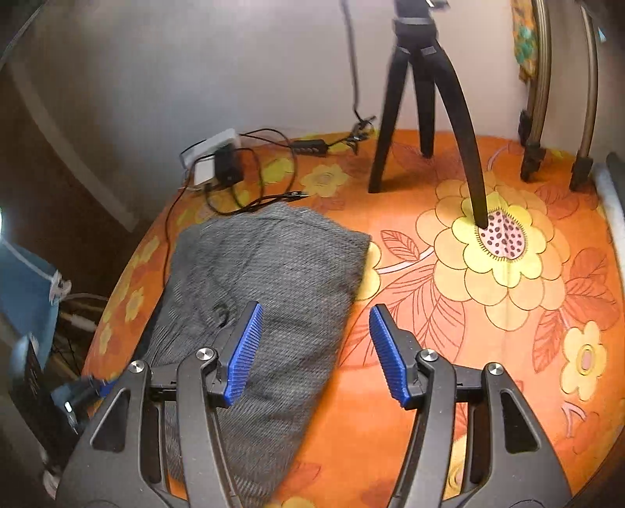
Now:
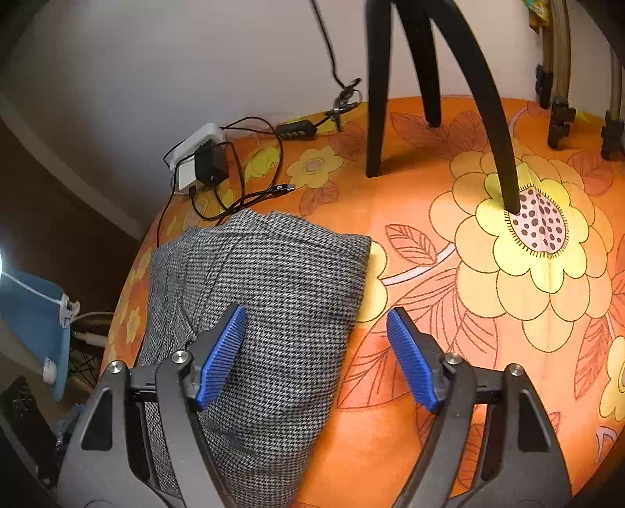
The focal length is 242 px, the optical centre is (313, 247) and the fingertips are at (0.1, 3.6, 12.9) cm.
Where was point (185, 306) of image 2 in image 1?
[216, 276]
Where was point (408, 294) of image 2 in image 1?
[396, 280]
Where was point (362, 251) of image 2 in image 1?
[365, 244]
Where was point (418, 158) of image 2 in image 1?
[410, 181]
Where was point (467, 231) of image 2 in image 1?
[444, 239]
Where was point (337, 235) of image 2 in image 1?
[348, 229]
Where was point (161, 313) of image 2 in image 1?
[185, 285]
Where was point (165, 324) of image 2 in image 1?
[187, 294]
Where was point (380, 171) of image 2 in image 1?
[379, 189]
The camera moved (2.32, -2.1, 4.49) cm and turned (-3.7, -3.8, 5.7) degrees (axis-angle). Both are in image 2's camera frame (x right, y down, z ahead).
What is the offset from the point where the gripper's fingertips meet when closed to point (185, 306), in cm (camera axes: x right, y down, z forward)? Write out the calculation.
Match in image 1: (216, 276)
Lens distortion: too large to triangulate
Depth by eye: about 13.8 cm
Right of the camera: about -8.3 cm
Down from the camera: about 3.9 cm
Offset = (right, down, depth) - fingertips = (-8.3, 3.9, 13.8) - (0.1, 3.6, 12.9) = (-8.4, 0.3, 0.9) cm
Between the fingers? no
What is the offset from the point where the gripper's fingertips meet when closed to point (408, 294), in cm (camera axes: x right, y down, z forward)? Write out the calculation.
Match in image 1: (396, 280)
Lens distortion: small
Corrected for the turn = (396, 280) rotated by (3.7, 3.8, -5.7) degrees = (416, 256)
Shift in y = 256 - 294 = -38 px
Pixels from centre = 256 - 247 = 9 px
Depth = (focal length * move down - pixels from centre * move ahead) / shift = (242 * (-2.1) - 9 * 4.49) / (-38) = (-508.2 - 40.41) / (-38) = -548.61 / (-38) = 14.4 cm
Right of the camera: about 6.1 cm
Down from the camera: about 3.0 cm
Offset = (right, down, depth) - fingertips = (6.1, 3.0, 14.4) - (0.1, 3.6, 12.9) = (6.0, -0.6, 1.5) cm
Between the fingers? no
